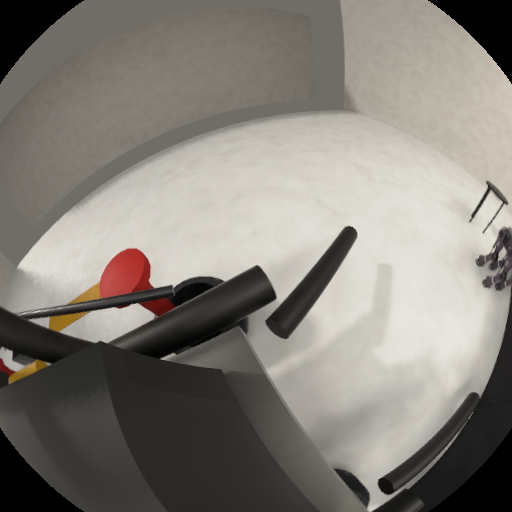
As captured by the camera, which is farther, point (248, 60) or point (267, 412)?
point (248, 60)

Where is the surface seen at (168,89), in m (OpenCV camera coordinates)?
(-2.887, -5.494, 3.881)

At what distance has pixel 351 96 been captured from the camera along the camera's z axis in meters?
4.182

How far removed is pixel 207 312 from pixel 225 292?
83 millimetres

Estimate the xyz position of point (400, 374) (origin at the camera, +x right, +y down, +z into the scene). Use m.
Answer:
(0.892, 0.732, 0.732)

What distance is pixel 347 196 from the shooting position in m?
1.694

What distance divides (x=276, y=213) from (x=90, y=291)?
2.073 m

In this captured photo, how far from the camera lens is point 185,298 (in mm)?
1060

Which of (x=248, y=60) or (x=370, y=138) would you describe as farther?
(x=248, y=60)

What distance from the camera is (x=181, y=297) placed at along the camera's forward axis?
102.7cm

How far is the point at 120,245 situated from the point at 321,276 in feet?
6.746

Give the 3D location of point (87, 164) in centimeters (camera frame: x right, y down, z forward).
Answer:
(-595.9, -323.6, 405.8)

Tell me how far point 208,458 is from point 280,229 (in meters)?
1.495

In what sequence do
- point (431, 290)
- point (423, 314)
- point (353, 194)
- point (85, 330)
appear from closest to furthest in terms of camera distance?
point (423, 314)
point (431, 290)
point (85, 330)
point (353, 194)

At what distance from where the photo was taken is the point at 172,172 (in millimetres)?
2544

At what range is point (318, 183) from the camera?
1.865 metres

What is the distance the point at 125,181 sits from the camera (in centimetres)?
283.5

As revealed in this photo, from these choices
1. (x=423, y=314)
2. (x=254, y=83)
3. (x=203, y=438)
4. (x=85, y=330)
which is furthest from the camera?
(x=254, y=83)

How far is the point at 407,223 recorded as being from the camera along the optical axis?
140.0 cm

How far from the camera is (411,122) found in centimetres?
299.2

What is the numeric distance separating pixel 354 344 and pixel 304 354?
0.315 m

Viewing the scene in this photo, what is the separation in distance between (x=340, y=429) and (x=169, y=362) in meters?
1.082

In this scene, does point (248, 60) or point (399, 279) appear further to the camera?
point (248, 60)
